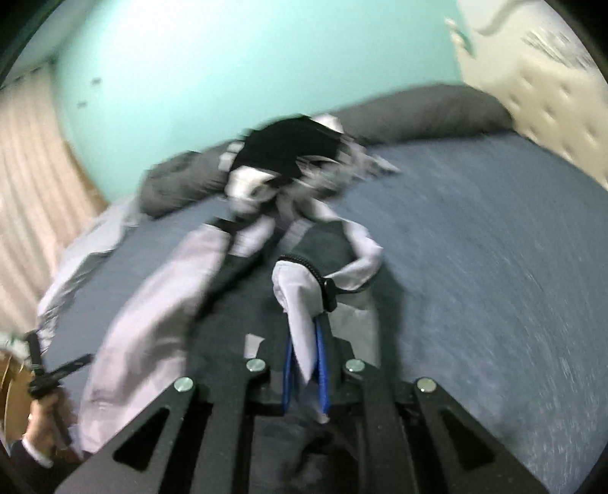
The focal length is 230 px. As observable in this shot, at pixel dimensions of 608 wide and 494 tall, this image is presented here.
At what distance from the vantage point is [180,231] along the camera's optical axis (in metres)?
0.757

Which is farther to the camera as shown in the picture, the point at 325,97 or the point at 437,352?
the point at 325,97

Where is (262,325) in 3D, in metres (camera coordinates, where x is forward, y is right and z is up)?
(0.321, -0.056, -0.089)

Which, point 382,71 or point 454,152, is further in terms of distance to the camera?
point 382,71

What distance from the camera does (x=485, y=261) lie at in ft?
0.865

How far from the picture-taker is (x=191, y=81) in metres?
0.890

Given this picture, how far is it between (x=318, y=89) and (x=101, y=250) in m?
1.359

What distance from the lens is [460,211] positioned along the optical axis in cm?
36.2

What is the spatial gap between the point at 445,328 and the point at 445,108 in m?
0.758

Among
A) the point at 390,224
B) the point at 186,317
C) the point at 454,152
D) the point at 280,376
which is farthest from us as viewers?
the point at 454,152

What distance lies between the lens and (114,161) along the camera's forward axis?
1.235m

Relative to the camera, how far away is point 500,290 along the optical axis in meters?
0.221

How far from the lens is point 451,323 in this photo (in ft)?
0.750

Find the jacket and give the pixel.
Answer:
[296, 292]

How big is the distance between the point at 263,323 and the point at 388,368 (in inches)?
7.12

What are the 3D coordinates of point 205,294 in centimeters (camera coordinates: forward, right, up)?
(36.4, -16.0, -5.3)

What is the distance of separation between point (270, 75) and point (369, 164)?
0.776 m

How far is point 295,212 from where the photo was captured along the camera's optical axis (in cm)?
48.8
